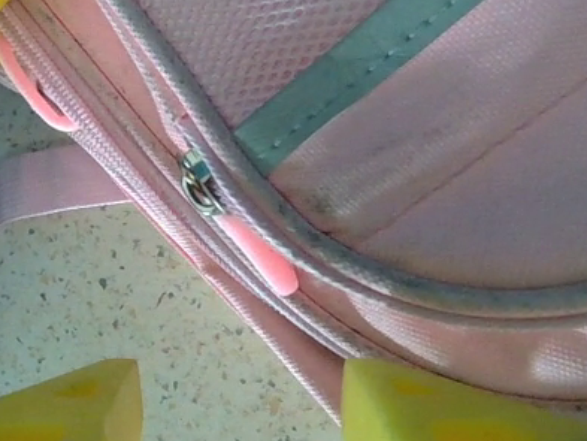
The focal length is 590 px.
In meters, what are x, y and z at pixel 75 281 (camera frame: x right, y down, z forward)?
(-0.084, 0.024, 0.221)

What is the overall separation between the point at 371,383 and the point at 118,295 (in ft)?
0.502

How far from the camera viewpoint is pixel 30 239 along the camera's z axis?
22.6cm

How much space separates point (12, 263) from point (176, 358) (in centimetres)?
8.1

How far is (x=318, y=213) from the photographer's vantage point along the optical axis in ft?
0.393

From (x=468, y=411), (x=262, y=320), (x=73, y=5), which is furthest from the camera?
(x=262, y=320)

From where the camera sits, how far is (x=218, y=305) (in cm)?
20.7

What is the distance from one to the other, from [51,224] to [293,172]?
0.144 metres

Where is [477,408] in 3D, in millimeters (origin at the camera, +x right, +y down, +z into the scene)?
(23, 23, 77)

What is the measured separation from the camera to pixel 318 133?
0.114m

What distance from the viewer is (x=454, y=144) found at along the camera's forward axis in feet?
0.379

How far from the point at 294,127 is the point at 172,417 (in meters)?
0.138

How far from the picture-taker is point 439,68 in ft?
0.360

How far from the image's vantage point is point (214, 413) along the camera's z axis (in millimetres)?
207

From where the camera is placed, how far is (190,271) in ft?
0.688

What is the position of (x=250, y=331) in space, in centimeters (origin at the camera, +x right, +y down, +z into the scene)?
(-1.5, 3.8, 20.4)

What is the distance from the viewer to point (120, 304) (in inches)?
8.51

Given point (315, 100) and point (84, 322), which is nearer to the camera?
point (315, 100)

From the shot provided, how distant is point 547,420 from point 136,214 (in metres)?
0.169

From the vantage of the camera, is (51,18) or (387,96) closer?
(387,96)

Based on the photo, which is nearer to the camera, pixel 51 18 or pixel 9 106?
pixel 51 18

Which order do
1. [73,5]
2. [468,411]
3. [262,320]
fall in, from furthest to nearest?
1. [262,320]
2. [73,5]
3. [468,411]

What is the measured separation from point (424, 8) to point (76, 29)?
0.277 ft
